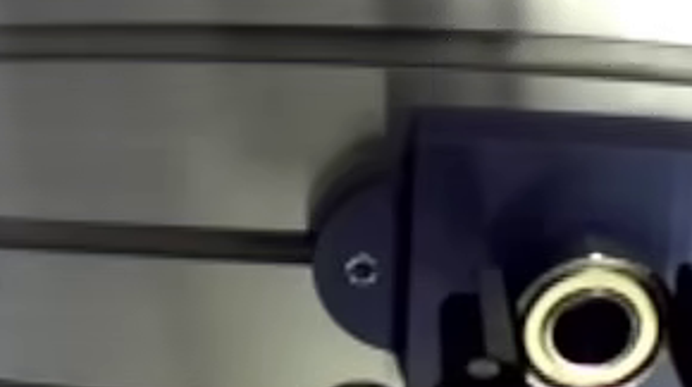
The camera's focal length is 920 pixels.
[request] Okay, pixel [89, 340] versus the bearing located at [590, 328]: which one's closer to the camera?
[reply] The bearing located at [590, 328], it seems.
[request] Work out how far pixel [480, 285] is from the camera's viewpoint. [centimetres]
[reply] That's 17 cm.
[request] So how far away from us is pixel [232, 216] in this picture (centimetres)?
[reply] The camera is 22 cm from pixel [232, 216].
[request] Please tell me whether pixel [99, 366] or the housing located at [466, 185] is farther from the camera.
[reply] Pixel [99, 366], I'd say.
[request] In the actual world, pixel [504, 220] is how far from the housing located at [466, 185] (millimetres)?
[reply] ~11 mm
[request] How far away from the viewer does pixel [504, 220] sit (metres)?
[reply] The camera is 0.19 m from pixel [504, 220].
